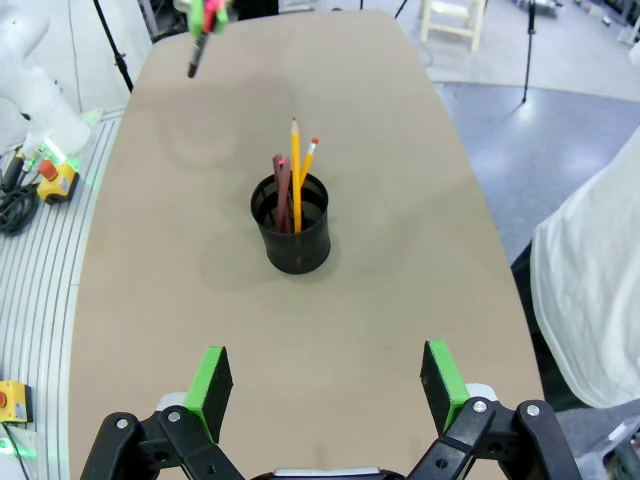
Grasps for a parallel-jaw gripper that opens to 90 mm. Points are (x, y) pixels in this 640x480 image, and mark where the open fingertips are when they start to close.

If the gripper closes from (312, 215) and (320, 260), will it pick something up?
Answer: Yes

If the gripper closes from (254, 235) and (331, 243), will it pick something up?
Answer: Yes

